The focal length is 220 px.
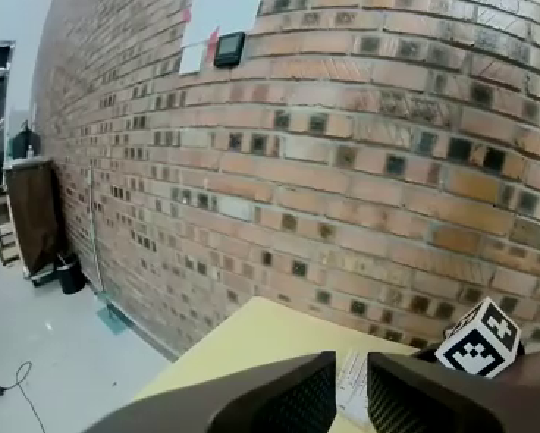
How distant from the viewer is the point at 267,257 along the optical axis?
0.62m

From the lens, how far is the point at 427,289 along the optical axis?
391mm

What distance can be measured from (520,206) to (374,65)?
42.3 centimetres

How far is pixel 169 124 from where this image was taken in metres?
0.75

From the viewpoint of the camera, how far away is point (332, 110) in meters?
0.45

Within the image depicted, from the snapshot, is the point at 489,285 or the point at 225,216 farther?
the point at 225,216

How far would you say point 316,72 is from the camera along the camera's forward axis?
0.46m

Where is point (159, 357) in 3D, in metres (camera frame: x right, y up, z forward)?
(-0.724, -0.802, 1.206)

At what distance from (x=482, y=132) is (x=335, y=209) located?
352 mm

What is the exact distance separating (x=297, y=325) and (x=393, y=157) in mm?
476

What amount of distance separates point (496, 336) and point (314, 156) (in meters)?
0.47

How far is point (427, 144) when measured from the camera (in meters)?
0.35

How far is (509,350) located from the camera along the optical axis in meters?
0.11

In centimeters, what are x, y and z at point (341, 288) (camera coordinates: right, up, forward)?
(17.2, -18.1, 51.5)

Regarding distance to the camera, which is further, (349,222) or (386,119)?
(349,222)

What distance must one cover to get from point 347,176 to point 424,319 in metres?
0.40

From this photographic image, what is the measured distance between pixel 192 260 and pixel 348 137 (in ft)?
2.17

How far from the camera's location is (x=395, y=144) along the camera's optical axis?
1.283 feet

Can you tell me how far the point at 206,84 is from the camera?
2.101ft

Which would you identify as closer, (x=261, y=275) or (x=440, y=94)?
(x=440, y=94)

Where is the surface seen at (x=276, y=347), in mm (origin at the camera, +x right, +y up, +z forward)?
(0, -302, 472)
